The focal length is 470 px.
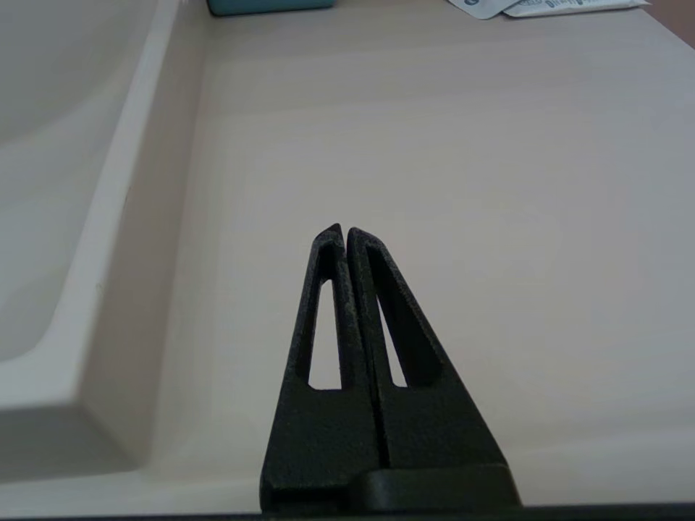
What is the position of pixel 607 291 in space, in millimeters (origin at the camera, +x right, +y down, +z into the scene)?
(125, 15, 234)

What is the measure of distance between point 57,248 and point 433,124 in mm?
262

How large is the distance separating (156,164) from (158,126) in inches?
0.98

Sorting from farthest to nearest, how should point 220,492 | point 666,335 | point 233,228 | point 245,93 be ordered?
point 245,93 → point 233,228 → point 666,335 → point 220,492

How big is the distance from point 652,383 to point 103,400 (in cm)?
21.8

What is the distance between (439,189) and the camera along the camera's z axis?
11.01 inches

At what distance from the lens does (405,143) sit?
0.31 meters

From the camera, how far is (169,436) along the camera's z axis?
7.43 inches

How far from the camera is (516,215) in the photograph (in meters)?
0.27

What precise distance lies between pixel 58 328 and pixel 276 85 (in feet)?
0.85

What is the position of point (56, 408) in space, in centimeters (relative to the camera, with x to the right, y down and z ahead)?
(-9.1, 4.6, 13.9)

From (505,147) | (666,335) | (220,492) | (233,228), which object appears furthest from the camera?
(505,147)

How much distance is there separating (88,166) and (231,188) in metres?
0.13

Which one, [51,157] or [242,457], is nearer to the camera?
[242,457]

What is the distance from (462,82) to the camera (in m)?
0.35

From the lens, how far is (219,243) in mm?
255

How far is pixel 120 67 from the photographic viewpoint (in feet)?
1.18

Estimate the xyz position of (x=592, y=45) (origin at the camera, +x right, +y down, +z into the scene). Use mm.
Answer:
(194, -172, 382)

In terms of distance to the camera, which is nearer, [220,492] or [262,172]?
[220,492]

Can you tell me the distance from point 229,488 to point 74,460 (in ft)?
0.20

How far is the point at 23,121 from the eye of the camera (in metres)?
0.37

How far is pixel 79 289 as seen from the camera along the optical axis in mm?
161

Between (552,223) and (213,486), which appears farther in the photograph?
(552,223)
